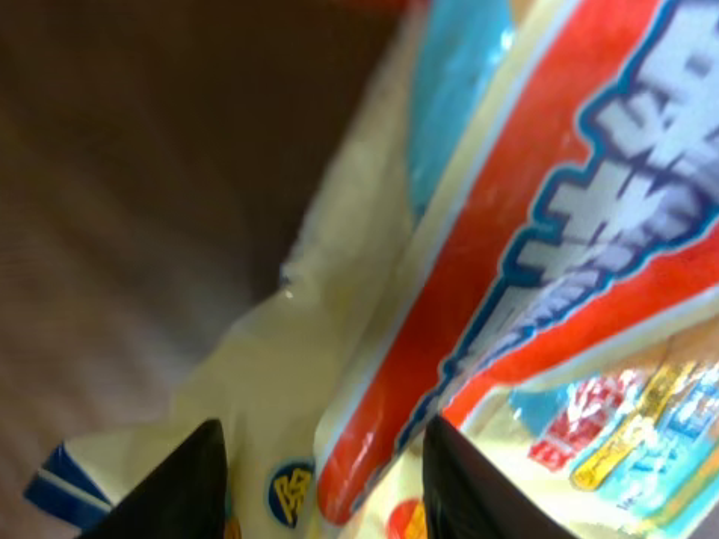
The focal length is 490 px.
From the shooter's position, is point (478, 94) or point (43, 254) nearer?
point (478, 94)

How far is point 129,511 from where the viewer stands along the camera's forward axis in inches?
2.34

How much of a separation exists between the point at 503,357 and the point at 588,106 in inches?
2.01

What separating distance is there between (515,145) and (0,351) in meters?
0.180

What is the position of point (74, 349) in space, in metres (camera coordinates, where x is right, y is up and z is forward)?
(-0.094, -0.026, 0.156)

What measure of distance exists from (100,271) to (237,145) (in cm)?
6.2

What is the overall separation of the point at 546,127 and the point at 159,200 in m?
0.094

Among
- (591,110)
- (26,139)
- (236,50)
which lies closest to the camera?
(591,110)

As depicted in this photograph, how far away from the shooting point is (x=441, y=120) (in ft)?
0.312

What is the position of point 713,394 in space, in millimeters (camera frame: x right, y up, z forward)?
(72, -26, 103)

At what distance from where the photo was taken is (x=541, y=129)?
0.090 m

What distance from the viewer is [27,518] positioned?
0.659 feet

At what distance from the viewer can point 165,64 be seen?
11.3 cm

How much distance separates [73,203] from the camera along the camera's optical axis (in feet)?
0.440

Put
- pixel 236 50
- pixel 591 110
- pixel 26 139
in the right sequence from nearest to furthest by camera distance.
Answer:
pixel 591 110
pixel 236 50
pixel 26 139

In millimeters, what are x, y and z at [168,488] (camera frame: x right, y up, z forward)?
(-26, -30, 65)

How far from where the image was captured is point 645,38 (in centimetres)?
8.3

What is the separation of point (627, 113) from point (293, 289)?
79 mm

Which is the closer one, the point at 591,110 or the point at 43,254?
the point at 591,110

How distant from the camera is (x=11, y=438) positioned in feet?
0.601

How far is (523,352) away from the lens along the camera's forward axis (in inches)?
4.13

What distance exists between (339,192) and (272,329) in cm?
4.1

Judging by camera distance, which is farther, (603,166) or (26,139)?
(26,139)
